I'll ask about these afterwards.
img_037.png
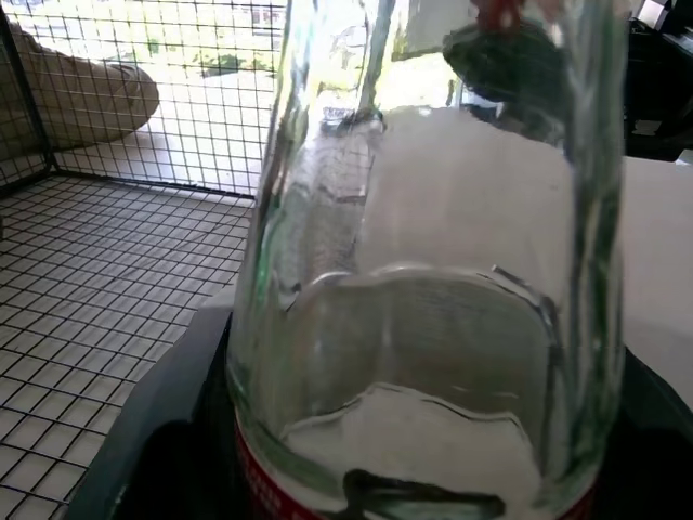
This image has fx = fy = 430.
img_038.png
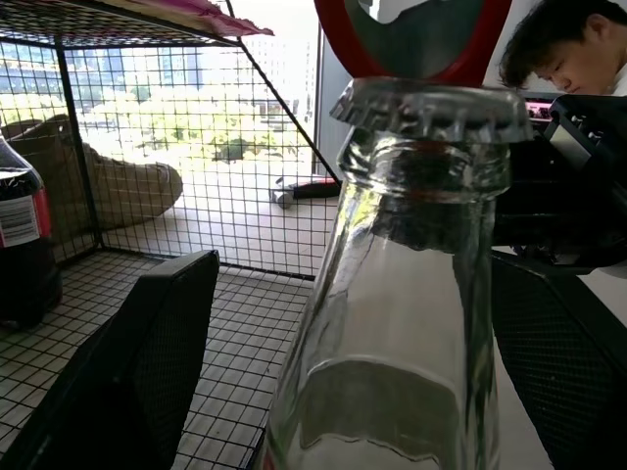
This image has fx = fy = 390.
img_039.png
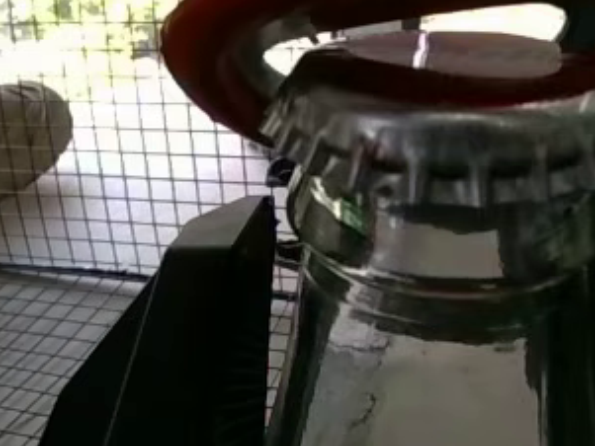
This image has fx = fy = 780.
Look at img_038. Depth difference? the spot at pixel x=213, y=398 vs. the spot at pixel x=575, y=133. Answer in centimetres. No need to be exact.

Approximately 9 cm

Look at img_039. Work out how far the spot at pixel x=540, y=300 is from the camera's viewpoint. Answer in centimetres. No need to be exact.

Approximately 8 cm

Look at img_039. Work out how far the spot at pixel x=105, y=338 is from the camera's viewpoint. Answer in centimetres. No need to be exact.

Approximately 8 cm

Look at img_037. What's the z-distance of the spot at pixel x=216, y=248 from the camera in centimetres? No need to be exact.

Approximately 27 cm

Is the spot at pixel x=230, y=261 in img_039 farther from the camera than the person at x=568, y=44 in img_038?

No

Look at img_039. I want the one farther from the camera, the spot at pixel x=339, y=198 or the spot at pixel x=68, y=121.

The spot at pixel x=68, y=121

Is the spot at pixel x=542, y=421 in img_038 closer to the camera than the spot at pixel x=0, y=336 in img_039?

Yes

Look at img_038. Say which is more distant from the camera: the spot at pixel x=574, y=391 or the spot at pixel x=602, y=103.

The spot at pixel x=602, y=103

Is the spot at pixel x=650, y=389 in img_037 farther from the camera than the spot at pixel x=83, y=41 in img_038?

No

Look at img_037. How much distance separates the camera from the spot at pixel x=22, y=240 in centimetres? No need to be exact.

Approximately 27 cm

